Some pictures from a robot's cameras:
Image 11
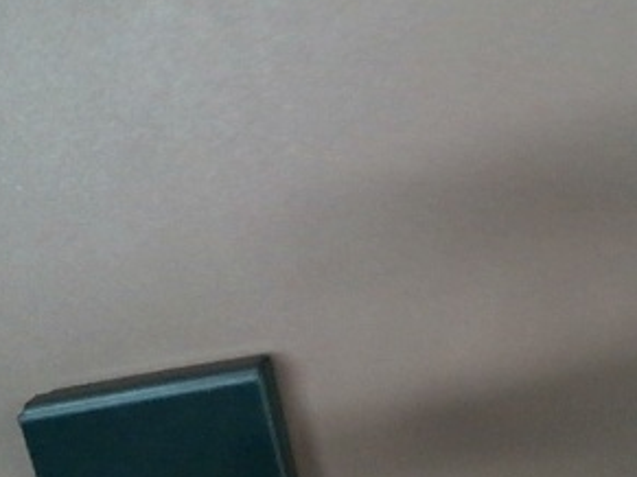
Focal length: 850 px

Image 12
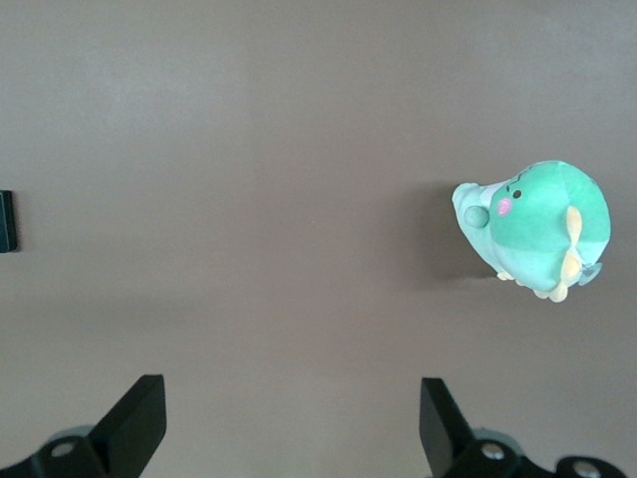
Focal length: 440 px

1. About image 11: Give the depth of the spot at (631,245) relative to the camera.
23.4 centimeters
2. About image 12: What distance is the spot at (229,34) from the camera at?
52.1 centimeters
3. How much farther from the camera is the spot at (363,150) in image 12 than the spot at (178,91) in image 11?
30.2 centimeters
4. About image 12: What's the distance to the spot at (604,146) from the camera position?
52.9 centimeters
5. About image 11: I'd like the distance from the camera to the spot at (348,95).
23.7 centimeters
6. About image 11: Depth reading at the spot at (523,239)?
23.7 centimeters
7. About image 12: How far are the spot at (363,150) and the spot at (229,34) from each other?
21.5 centimeters
